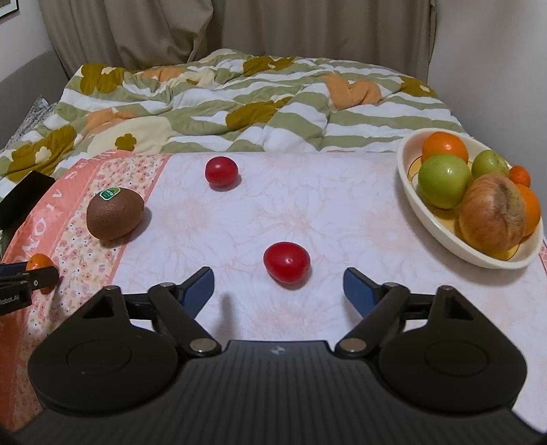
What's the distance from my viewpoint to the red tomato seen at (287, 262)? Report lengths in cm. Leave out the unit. 17.4
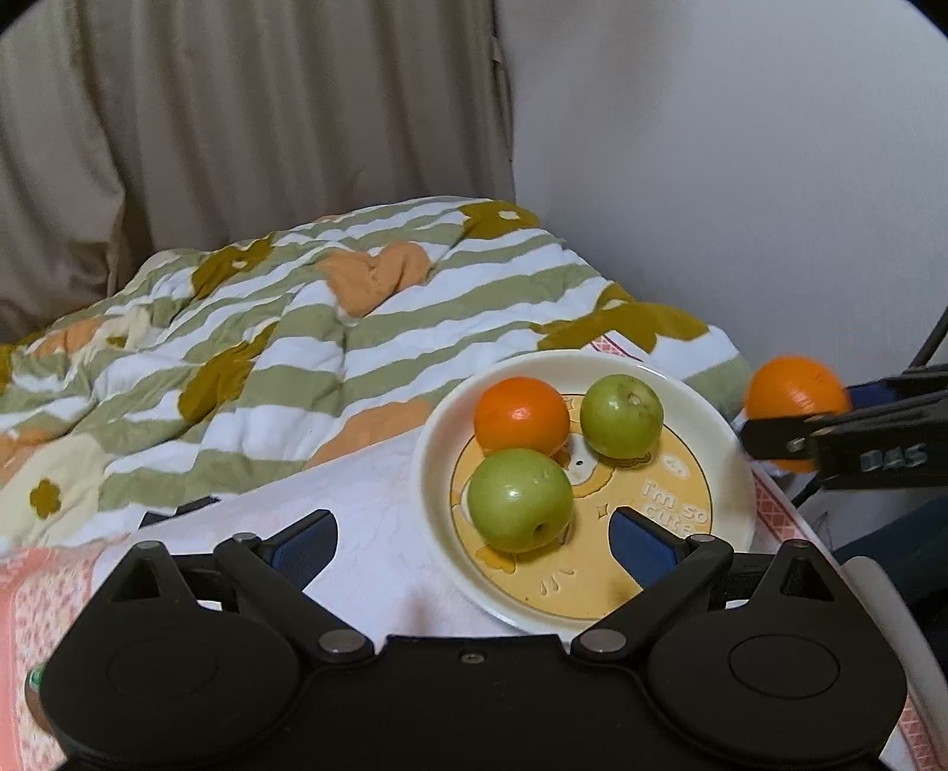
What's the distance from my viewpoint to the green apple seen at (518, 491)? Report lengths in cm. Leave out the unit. 20.8
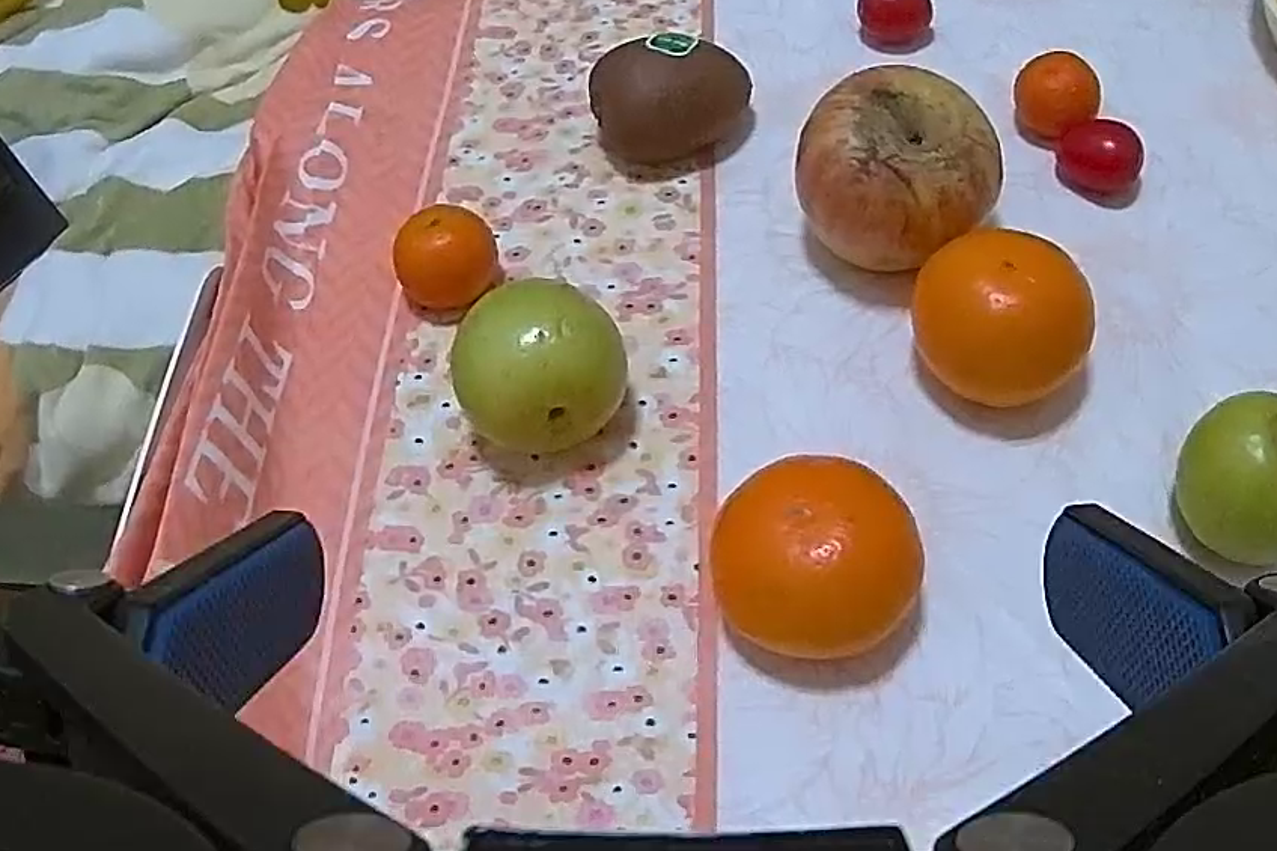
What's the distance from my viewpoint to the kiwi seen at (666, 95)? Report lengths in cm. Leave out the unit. 42.0
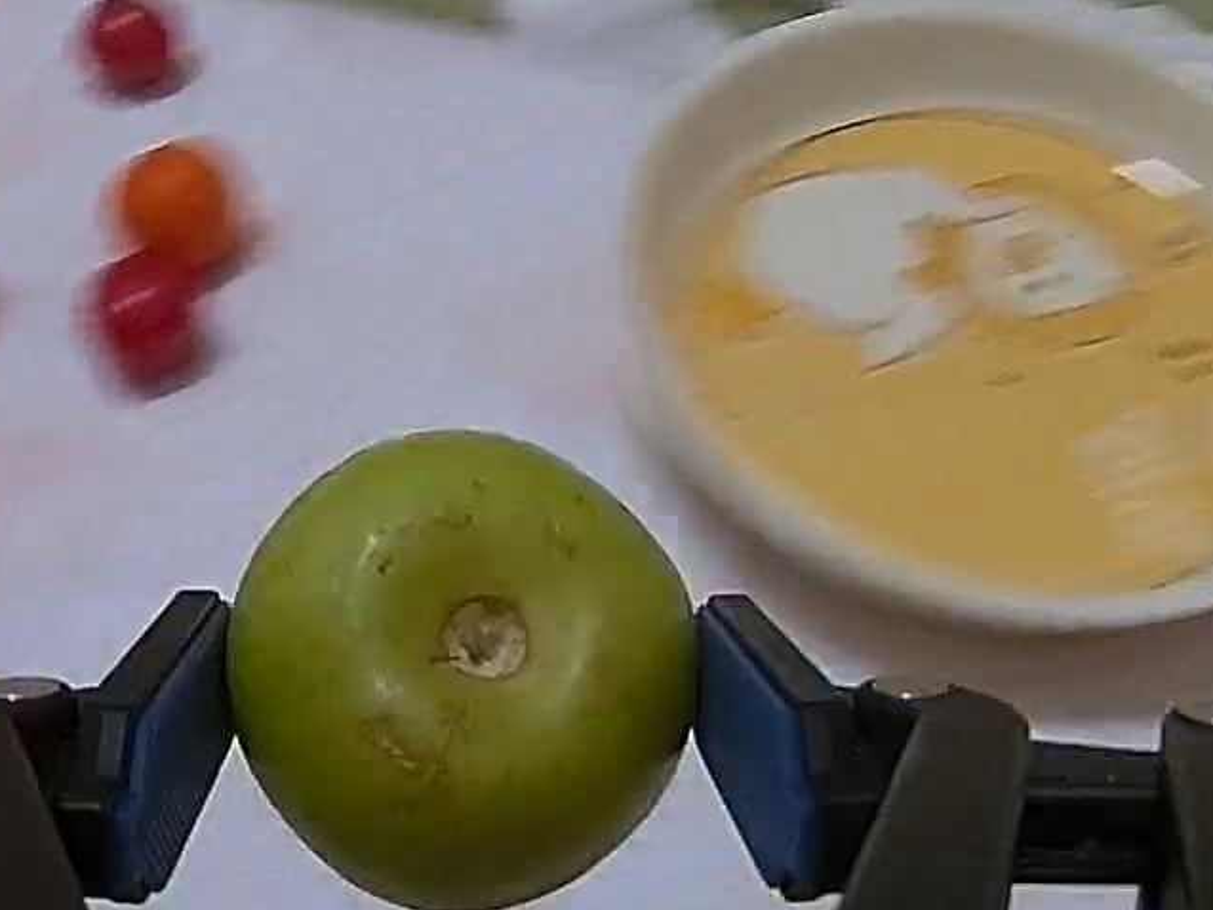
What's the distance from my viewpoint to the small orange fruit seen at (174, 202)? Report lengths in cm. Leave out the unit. 36.0
